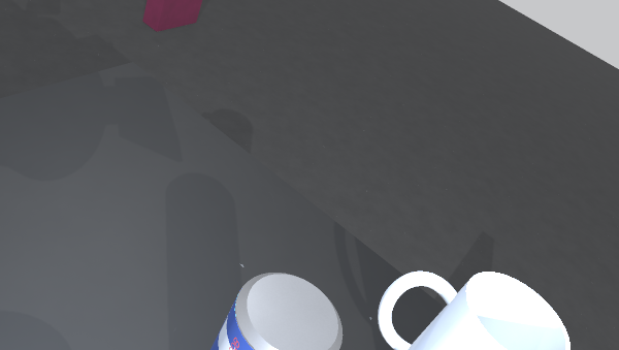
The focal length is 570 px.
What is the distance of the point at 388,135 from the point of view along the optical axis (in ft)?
7.421

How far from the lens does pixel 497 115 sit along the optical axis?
9.226ft

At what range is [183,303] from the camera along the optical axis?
0.403 meters

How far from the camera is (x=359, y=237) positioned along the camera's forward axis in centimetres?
172.9

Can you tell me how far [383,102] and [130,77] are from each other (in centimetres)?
195.0

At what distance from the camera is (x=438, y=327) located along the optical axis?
0.373m

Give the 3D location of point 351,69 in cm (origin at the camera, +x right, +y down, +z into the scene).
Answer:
(18.6, -47.2, 258.4)

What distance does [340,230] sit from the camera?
532 mm

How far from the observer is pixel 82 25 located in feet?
6.628

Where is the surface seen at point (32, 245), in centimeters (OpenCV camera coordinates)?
(-19.6, 5.0, 38.9)

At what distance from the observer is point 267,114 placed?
6.721 ft

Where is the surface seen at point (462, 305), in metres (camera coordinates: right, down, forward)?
(0.093, 0.079, 0.355)

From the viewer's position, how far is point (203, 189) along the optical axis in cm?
50.1
